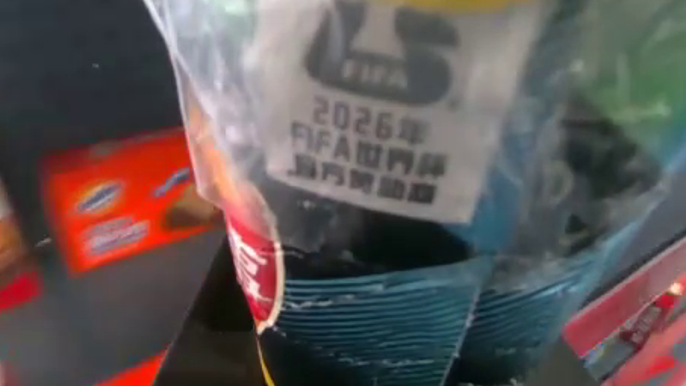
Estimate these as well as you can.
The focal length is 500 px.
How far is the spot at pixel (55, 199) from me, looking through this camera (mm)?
138 millimeters
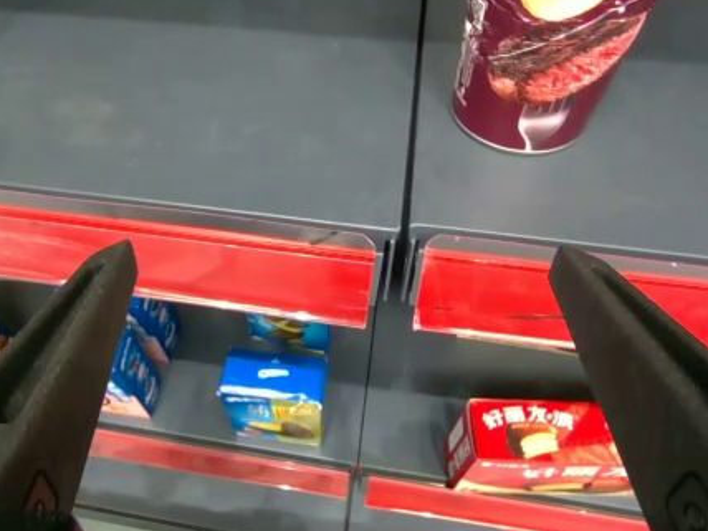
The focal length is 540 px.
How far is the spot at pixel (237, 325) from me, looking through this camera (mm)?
681 millimeters
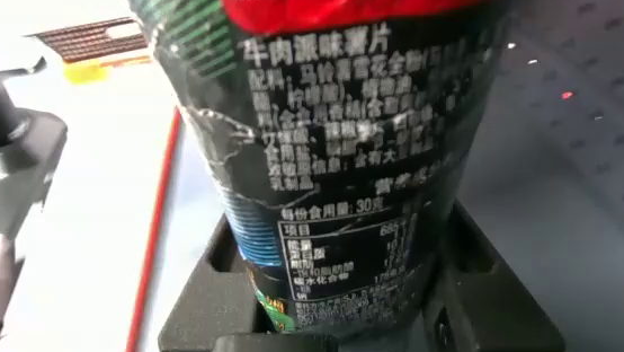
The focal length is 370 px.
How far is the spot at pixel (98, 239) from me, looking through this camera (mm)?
227 millimeters
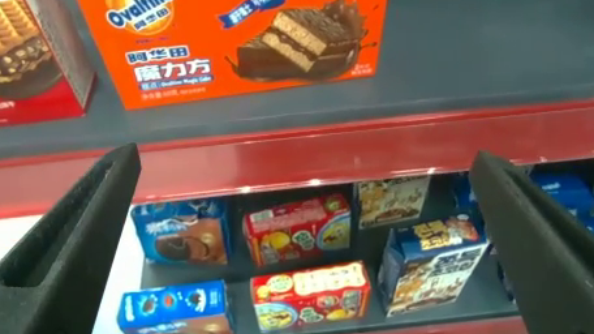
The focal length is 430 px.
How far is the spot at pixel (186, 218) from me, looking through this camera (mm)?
501 millimeters
